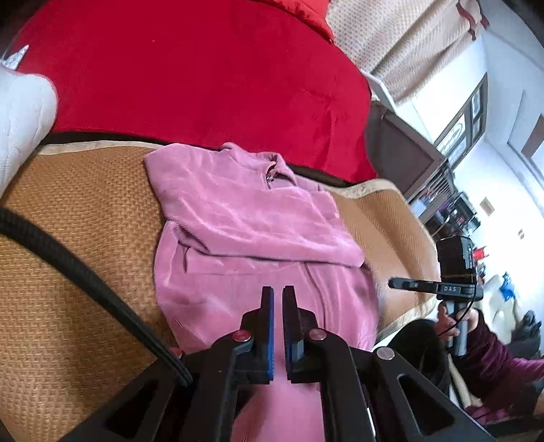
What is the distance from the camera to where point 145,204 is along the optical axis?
275 millimetres

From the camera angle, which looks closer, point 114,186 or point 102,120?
point 114,186

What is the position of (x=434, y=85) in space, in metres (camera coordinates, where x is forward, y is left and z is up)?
(1.279, -1.445, 1.264)

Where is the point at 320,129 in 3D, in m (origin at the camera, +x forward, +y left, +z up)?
(0.705, -0.168, 0.319)

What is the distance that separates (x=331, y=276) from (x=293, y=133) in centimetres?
47.3

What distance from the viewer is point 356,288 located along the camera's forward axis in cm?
38.0

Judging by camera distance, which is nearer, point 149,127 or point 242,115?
point 149,127

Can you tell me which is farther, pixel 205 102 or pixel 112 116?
pixel 205 102

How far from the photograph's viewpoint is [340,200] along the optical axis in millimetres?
697

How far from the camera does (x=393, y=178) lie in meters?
1.066

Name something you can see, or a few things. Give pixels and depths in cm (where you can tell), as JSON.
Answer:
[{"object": "black cable", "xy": [79, 269]}, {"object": "red blanket", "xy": [190, 61], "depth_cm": 41.7}, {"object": "woven straw mat", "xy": [79, 240]}, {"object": "pink corduroy jacket", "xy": [247, 233], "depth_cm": 32.8}]

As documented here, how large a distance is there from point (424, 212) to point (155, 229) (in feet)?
5.213

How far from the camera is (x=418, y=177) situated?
3.130 feet

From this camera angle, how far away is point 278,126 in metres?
0.617

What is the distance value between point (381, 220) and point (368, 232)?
18.8cm

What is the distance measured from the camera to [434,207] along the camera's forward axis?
1.403 meters

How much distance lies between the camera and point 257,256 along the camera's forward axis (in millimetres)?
309

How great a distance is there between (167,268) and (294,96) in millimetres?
632
